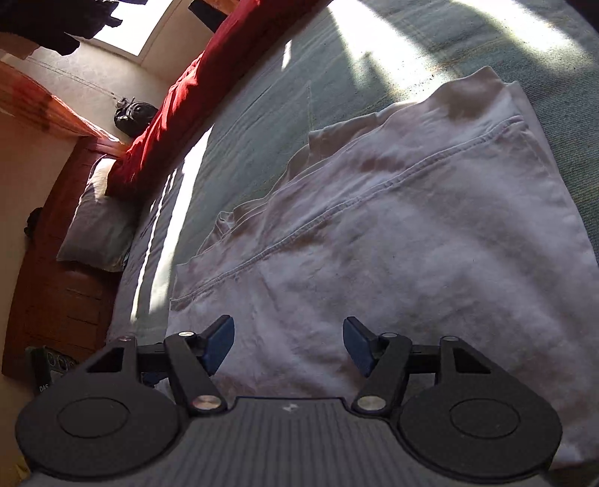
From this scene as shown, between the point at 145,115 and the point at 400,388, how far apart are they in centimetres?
208.2

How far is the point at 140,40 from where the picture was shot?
1641mm

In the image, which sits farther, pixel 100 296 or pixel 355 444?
pixel 100 296

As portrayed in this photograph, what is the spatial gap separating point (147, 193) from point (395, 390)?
4.028 ft

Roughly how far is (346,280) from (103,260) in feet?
4.302

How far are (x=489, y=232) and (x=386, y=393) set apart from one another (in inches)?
4.37

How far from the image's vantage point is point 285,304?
222mm

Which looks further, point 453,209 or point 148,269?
point 148,269

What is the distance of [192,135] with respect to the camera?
0.823m

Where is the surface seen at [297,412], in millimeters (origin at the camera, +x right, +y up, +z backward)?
(1, -33, -54)

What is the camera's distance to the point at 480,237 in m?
0.125

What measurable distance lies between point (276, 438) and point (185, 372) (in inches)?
1.36

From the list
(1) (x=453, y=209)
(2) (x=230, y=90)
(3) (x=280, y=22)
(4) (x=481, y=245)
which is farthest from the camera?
(2) (x=230, y=90)

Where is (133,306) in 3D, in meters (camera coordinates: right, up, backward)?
(-0.426, -0.134, -0.669)

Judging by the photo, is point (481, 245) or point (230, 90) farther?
point (230, 90)

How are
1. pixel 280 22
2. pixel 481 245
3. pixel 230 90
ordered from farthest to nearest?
pixel 230 90
pixel 280 22
pixel 481 245

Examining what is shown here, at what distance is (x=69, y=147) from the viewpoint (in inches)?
49.58

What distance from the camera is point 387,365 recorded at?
2.89 inches

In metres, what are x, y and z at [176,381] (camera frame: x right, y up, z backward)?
(-0.031, -0.033, -0.066)

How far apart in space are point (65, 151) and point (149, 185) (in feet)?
3.079

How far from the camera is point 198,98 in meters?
0.714

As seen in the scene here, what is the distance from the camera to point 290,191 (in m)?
0.266

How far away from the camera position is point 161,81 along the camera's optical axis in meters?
2.041
